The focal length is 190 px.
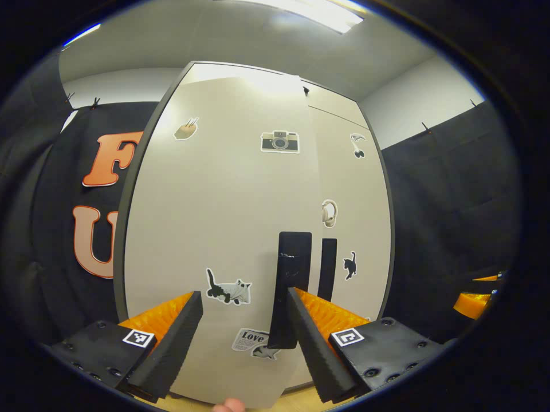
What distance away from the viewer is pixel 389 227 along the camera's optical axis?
37.7 centimetres

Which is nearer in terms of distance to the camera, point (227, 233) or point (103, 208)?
point (227, 233)

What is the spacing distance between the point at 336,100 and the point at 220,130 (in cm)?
36.4

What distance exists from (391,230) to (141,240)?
49.7 cm

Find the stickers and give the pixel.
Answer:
(253,342)

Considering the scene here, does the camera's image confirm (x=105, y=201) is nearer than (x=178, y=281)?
No

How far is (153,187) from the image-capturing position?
220 mm

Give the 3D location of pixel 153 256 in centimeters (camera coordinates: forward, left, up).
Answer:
(19.7, 15.9, -7.7)

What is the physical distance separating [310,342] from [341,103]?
57.4cm

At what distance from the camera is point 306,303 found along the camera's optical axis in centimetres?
12.1

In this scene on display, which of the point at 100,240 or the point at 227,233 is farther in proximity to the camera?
the point at 100,240

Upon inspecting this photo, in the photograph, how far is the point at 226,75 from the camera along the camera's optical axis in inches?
12.94

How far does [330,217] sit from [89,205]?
85.3 centimetres

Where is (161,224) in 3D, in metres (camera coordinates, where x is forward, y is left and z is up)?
(0.211, 0.152, -0.028)

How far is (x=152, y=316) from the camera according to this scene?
0.256 feet

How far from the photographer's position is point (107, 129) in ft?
1.720

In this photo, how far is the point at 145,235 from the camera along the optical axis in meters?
0.200

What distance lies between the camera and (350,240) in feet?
1.031
